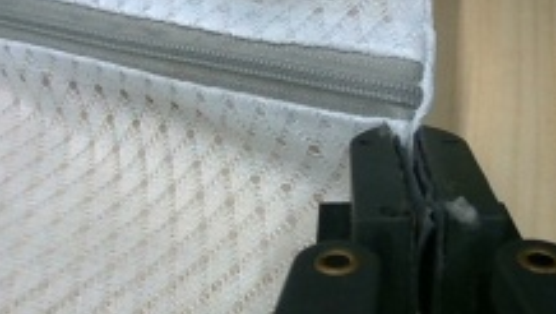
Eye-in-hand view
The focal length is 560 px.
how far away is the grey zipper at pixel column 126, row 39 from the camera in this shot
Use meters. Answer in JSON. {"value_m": 0.137}
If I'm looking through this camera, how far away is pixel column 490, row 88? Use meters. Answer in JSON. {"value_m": 0.135}
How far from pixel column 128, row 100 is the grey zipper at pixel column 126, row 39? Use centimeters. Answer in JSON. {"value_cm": 1.6}
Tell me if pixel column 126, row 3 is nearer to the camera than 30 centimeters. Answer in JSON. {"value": true}
